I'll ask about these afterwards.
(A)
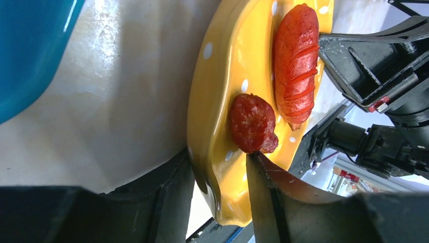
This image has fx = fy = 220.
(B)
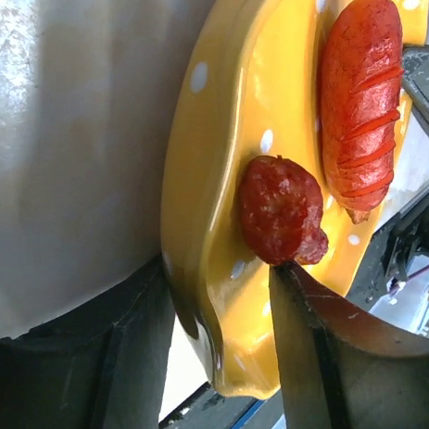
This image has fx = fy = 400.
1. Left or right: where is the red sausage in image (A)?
Right.
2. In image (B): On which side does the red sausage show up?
Right.
